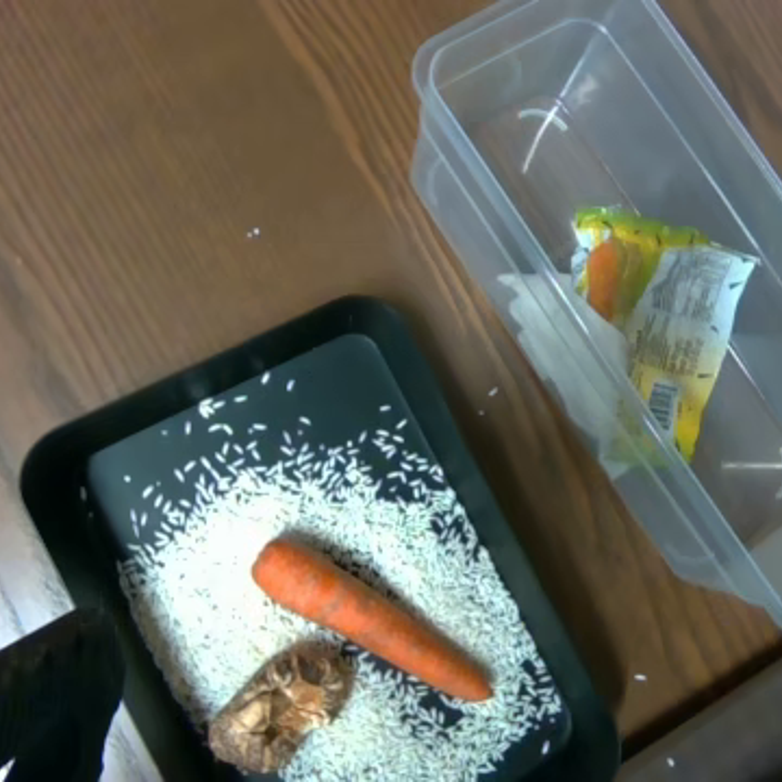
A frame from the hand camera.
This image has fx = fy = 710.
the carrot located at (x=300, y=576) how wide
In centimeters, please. I'd estimate 2.4 centimeters.
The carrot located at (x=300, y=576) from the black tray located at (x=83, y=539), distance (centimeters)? ~10.6 centimeters
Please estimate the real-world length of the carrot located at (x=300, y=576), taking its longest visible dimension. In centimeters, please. I'd guess 13.1 centimeters.
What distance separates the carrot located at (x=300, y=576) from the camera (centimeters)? Roughly 33.2 centimeters.
